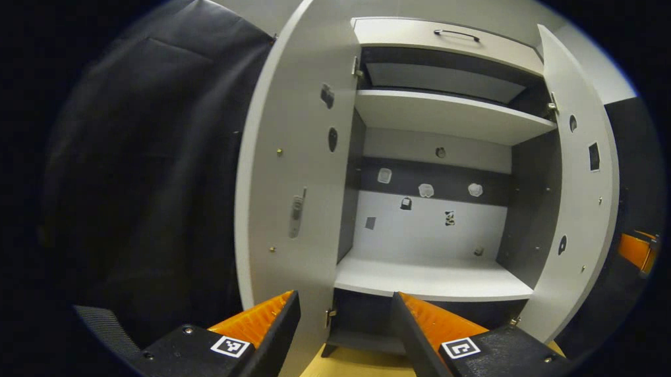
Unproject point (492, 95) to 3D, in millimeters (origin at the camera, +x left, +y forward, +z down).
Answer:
(-485, 467, -355)

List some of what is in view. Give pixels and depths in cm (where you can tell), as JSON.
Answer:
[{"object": "open cabinet", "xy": [449, 35]}, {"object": "back panel", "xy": [432, 216], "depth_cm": 58.4}]

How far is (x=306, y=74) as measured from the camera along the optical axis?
196 mm

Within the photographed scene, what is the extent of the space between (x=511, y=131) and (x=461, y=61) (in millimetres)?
243

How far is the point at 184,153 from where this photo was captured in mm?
482

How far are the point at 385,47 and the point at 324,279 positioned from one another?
569 mm

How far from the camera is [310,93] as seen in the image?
0.21 metres

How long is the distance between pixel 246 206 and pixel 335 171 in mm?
191

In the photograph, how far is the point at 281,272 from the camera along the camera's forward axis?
193 millimetres

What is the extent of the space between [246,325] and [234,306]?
0.85 metres

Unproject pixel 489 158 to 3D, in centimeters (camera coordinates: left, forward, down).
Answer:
(-47.7, 52.7, -11.7)

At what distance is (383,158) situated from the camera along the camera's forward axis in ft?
2.08

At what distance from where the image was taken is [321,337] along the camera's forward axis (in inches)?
12.53

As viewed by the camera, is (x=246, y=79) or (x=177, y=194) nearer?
(x=177, y=194)

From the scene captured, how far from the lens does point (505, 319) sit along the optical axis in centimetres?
27.8

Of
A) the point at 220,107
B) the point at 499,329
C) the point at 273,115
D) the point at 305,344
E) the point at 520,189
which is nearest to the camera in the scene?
the point at 499,329

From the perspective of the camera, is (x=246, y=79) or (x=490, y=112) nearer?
(x=490, y=112)

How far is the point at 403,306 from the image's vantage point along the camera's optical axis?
0.11 meters
